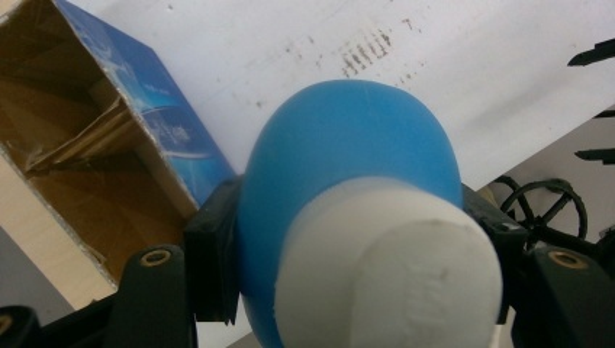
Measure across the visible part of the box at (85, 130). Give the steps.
Physical size: about 17.9 cm
Opposite edges: (26, 180), (163, 67)
Apparent size = sqrt((163 - 26)^2 + (180 - 67)^2) = 178 px
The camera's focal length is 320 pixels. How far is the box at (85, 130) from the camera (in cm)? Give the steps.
Depth = focal length * physical size / apparent size = 320 * 17.9 / 178 = 32.2 cm
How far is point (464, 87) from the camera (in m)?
0.412
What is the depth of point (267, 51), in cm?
39.2
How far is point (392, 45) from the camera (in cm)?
39.9
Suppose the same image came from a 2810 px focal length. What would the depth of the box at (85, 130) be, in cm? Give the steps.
Depth = focal length * physical size / apparent size = 2810 * 17.9 / 178 = 282.6 cm
